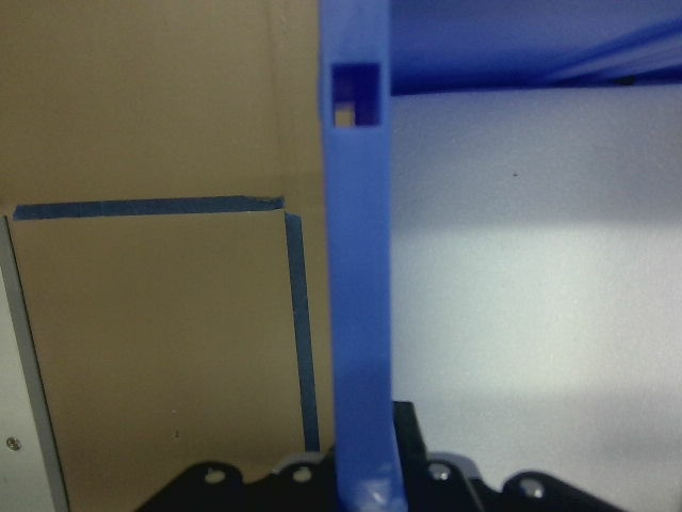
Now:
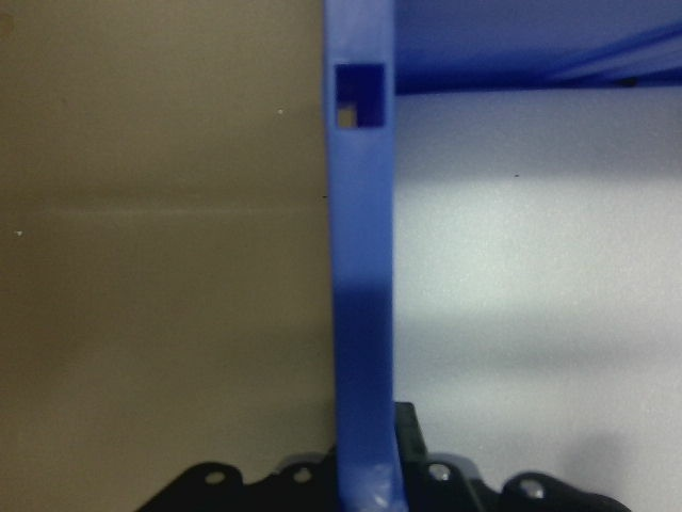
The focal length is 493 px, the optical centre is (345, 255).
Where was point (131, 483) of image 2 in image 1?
[97, 100]
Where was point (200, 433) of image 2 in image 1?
[151, 44]
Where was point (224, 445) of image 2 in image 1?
[173, 56]
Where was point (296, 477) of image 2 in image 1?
on the gripper
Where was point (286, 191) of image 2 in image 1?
out of view
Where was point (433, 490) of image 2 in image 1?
on the gripper
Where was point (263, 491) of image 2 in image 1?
on the gripper
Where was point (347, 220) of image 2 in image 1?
moved
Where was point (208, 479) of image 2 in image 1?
on the gripper
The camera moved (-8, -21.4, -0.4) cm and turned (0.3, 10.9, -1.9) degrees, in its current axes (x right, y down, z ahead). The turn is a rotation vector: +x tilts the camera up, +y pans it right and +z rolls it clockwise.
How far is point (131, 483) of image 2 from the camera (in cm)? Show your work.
In image 1: (97, 100)
Lens distortion: small
With the camera's turn undone = (97, 100) rotated by (-0.3, -10.9, 1.9) degrees = (-28, 73)
Disparity in y = 73 - 483 = -410 px
Pixels from centre = 73 - 255 = -182 px
Depth = (focal length * move down - pixels from centre * move ahead) / disparity = (493 * (-21.4) - (-182) * (-0.4)) / (-410) = (-10550.2 - 72.8) / (-410) = -10623 / (-410) = 25.9 cm
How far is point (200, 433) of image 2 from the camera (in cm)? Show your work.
In image 1: (151, 44)
Lens distortion: small
With the camera's turn undone = (151, 44) rotated by (-0.3, -10.9, 1.9) degrees = (41, 18)
Disparity in y = 18 - 433 = -415 px
Pixels from centre = 18 - 255 = -237 px
Depth = (focal length * move down - pixels from centre * move ahead) / disparity = (493 * (-21.4) - (-237) * (-0.4)) / (-415) = (-10550.2 - 94.8) / (-415) = -10645 / (-415) = 25.7 cm
